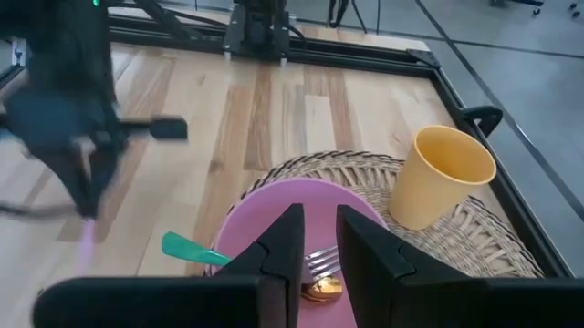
Relative to the camera, what is the 3D location of the cup? Give three values in millimetres along the axes x right, y down, z forward.

(171, 2, 321)

